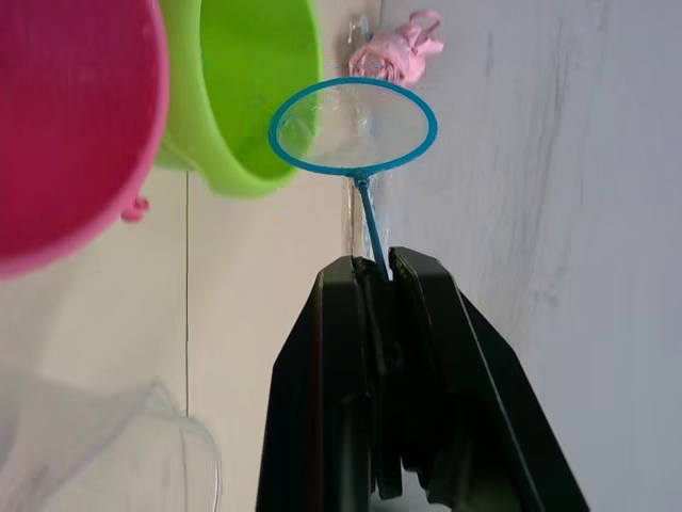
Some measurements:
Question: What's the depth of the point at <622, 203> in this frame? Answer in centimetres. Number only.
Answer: 52.0

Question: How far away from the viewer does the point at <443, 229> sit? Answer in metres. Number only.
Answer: 0.628

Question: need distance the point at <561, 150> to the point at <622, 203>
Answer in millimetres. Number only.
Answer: 100

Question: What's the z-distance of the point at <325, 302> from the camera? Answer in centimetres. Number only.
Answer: 6.9

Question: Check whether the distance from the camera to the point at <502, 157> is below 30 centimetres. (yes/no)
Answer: No

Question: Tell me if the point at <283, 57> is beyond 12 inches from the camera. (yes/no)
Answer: No

